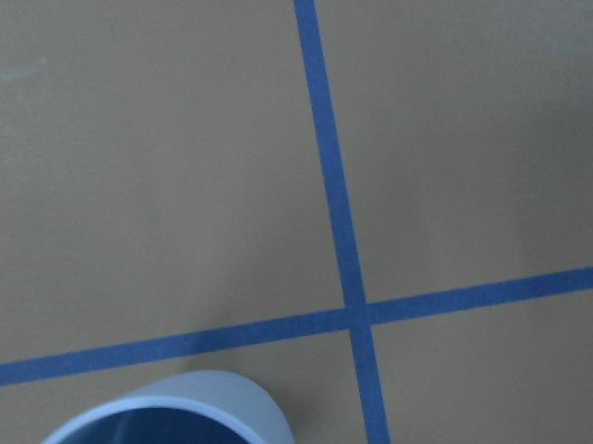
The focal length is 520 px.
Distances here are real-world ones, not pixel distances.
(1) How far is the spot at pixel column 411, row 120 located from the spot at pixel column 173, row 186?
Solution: Straight line: 0.117 m.
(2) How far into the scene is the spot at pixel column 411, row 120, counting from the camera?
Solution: 0.248 m, roughly.
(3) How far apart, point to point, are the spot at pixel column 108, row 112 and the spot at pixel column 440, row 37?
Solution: Estimated: 0.164 m.
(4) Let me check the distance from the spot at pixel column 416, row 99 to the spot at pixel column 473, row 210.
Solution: Just about 0.059 m.
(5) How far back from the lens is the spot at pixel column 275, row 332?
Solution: About 0.240 m from the camera.
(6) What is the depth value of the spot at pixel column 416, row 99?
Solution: About 0.249 m from the camera.
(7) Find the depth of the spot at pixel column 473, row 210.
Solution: Depth: 0.243 m.
